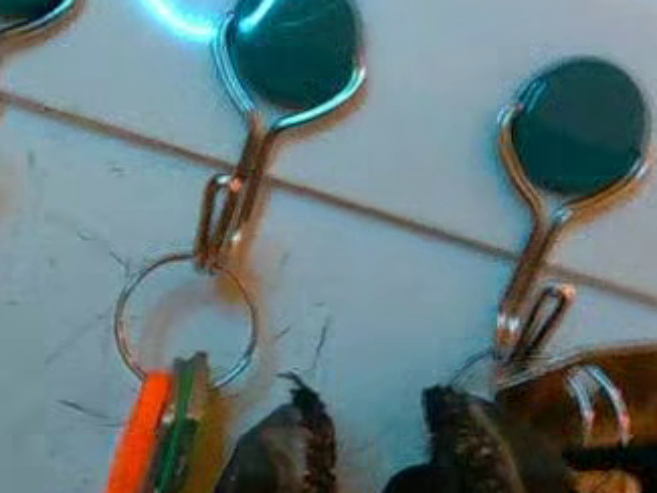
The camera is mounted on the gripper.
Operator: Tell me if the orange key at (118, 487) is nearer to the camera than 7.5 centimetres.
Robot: Nope.
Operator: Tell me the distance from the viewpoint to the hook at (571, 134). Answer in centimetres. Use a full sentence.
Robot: Seen from the camera, the hook at (571, 134) lies at a depth of 12.1 centimetres.
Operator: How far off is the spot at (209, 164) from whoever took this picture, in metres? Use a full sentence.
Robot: Seen from the camera, the spot at (209, 164) lies at a depth of 0.124 metres.
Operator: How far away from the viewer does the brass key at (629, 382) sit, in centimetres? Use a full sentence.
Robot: The brass key at (629, 382) sits 12.3 centimetres from the camera.
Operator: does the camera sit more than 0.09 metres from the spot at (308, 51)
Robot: Yep.
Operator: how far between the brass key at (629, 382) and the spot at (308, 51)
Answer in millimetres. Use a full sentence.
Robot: Going straight from the brass key at (629, 382) to the spot at (308, 51) covers 69 millimetres.
